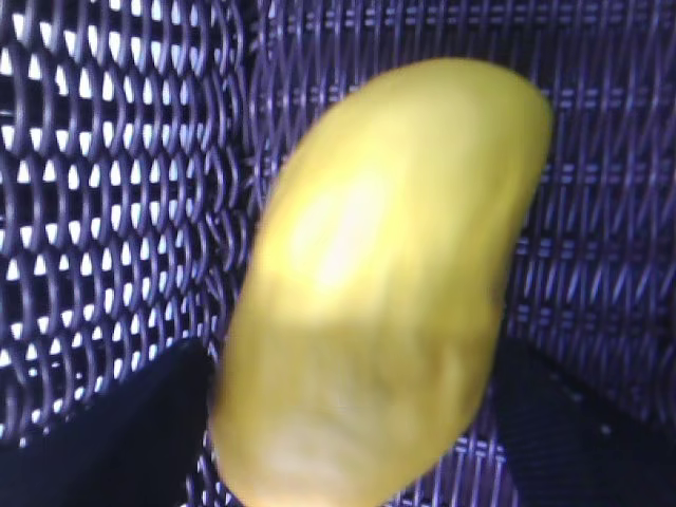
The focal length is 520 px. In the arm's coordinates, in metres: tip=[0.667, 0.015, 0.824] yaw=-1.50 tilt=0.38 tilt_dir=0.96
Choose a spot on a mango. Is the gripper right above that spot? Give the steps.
Mango: at (380, 285)
Going straight down, the gripper lands at: (350, 379)
Error right in the image ≈ 0.010 m
Error up in the image ≈ 0.024 m
Image right, in the arm's axes = (cos(yaw), sin(yaw)) = (cos(-1.50), sin(-1.50)) = (0.071, -0.997)
Image up, in the arm's axes = (-sin(yaw), cos(yaw)) = (0.997, 0.071)
Move = error right * image right + error up * image up = 0.010 * (0.071, -0.997) + 0.024 * (0.997, 0.071) = (0.025, -0.008) m
Goal = tip + move = (0.667, 0.015) + (0.025, -0.008) = (0.692, 0.007) m
Distance to move = sqrt(0.025^2 + (-0.008)^2) = 0.026 m
Lined up (within 0.02 m)? 0.026 >= 0.02, so no
